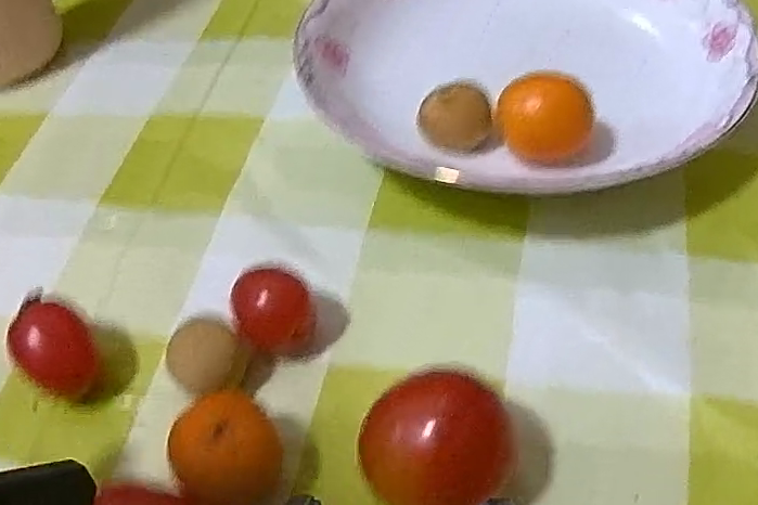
1. Is the group lost if only the right half of the frame is kept? Format: JSON
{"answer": "yes"}
2. In standard image coordinates, is the x value of the tan round fruit seen at (206, 352) greater than half the image width? Format: JSON
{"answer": "no"}
3. If the group were moved to the other side of the large tomato seen at (436, 445), which way would it travel in the picture, left or right? Format: JSON
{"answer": "right"}
4. After a horizontal flip of the picture, which one should I tell a viewer is the rightmost, the tan round fruit seen at (206, 352) or the brown fruit seen at (455, 117)? Format: JSON
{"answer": "the tan round fruit"}
